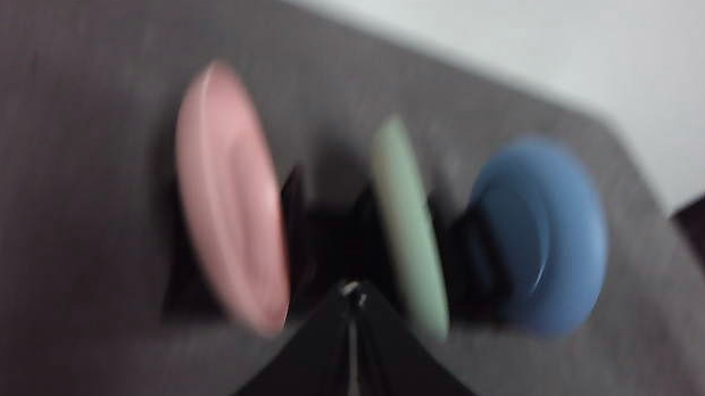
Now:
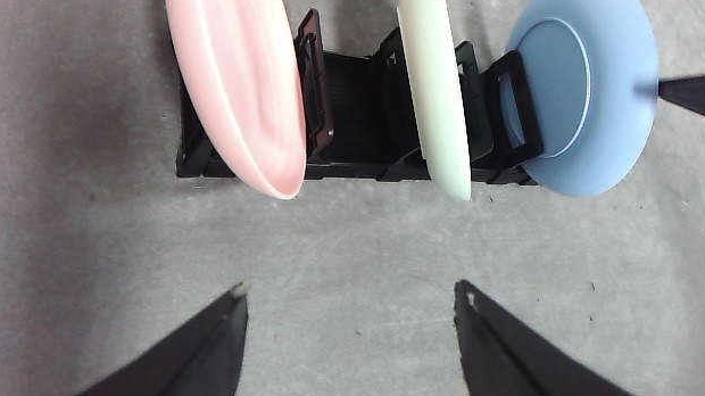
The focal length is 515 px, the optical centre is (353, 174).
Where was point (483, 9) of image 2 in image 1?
[447, 168]
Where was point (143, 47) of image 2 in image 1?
[141, 200]
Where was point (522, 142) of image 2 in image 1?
[491, 287]
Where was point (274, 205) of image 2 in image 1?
[254, 346]
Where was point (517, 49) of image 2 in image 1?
[480, 201]
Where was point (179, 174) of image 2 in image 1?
[163, 318]
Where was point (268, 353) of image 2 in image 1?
out of view
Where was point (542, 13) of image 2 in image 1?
[496, 172]
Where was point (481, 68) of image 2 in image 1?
[448, 223]
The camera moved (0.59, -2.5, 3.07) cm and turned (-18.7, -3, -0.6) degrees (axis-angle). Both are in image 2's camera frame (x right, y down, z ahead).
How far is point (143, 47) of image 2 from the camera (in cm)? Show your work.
Match in image 1: (141, 200)
Lens distortion: small
Without the rotation = (141, 200) rotated by (18.7, 3, 0.6) degrees = (165, 27)
Disparity in x = 165 - 143 = 22 px
Pixels from centre = 165 - 353 = -188 px
Depth = (focal length · move right - pixels from centre · move ahead) / disparity = (515 · 0.59 - (-188) · 3.07) / 22 = (303.85 - (-577.16)) / 22 = 881.01 / 22 = 40.0 cm
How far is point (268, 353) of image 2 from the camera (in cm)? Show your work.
Match in image 1: out of view, so can't triangulate
Estimated depth ≈ 36.9 cm
